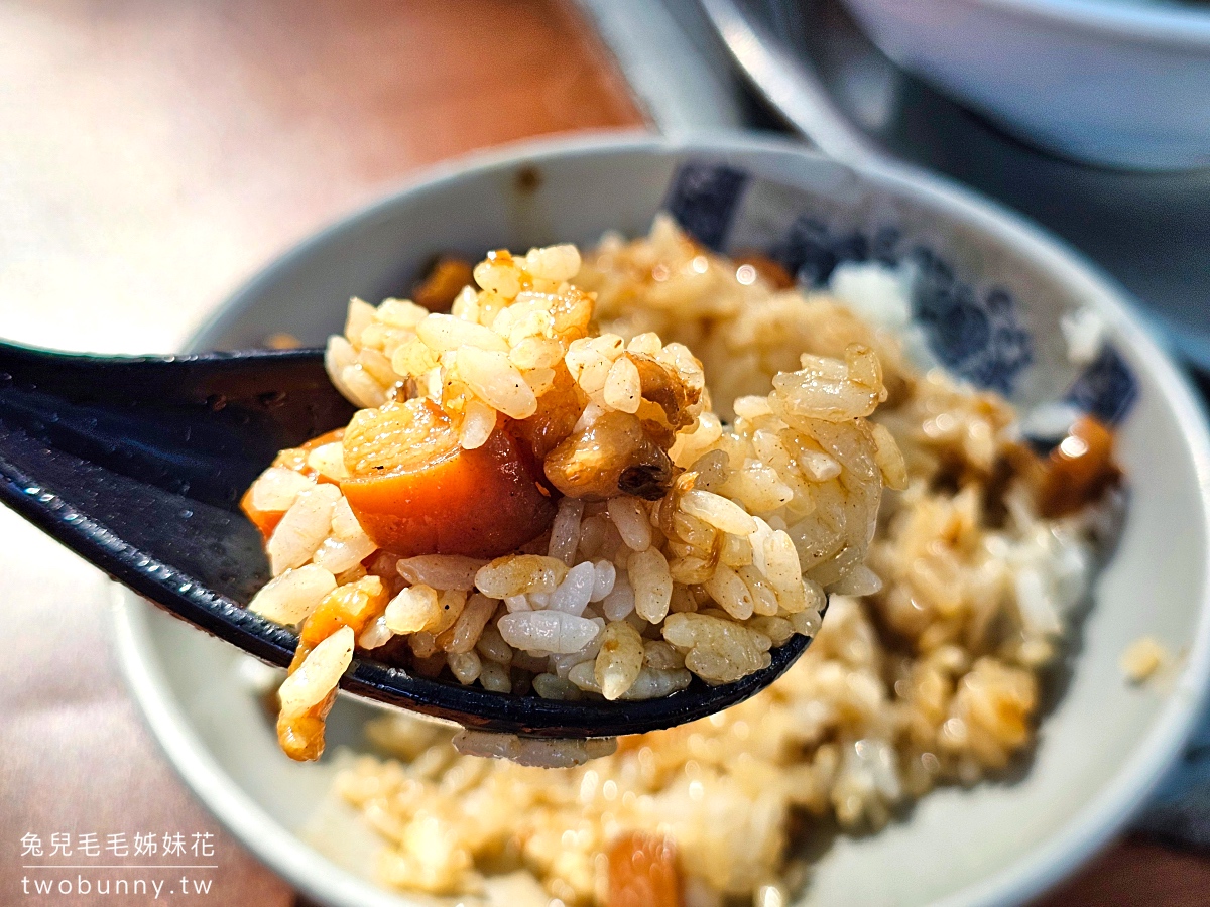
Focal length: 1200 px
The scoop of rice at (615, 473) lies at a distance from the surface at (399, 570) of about two centimetres.
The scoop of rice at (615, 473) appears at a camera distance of nine centimetres.
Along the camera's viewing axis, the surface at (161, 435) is ten centimetres out.
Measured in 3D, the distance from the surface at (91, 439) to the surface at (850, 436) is six centimetres.
